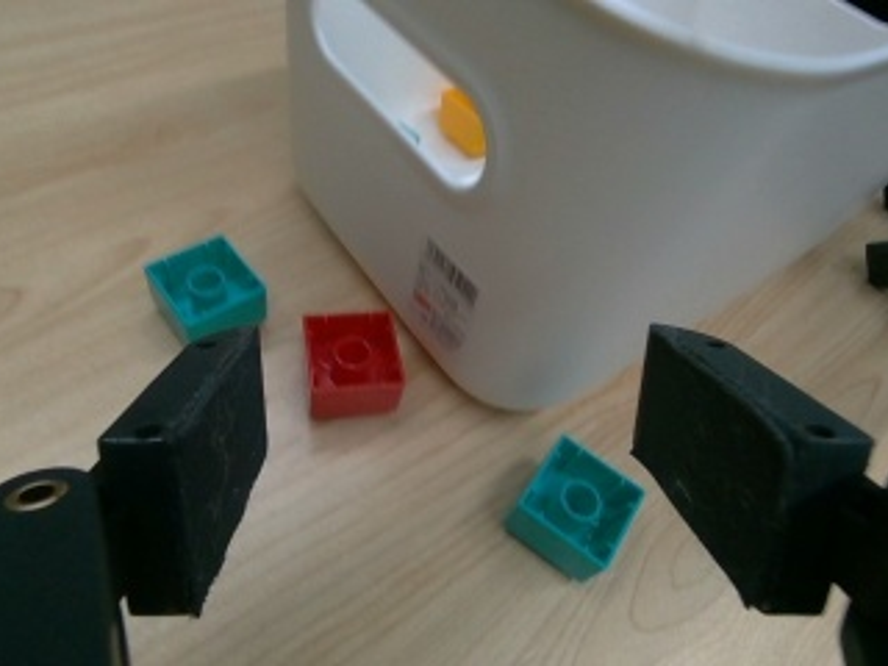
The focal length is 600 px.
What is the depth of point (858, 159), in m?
0.183
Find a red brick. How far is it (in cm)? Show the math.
Location: (356, 364)
Edges: (350, 311), (359, 413)
Size in pixels = sqrt((359 - 350)^2 + (413 - 311)^2) = 102 px
Real size: about 3.6 cm
Distance from the camera = focal length * real size / size in pixels = 600 * 3.6 / 102 = 21.2 cm
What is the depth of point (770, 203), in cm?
16.0
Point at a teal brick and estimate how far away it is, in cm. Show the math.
Location: (206, 284)
Edges: (161, 310), (254, 273)
Size in pixels = sqrt((254 - 161)^2 + (310 - 273)^2) = 100 px
Real size: about 3.5 cm
Distance from the camera = focal length * real size / size in pixels = 600 * 3.5 / 100 = 21.0 cm
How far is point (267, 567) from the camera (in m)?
0.184
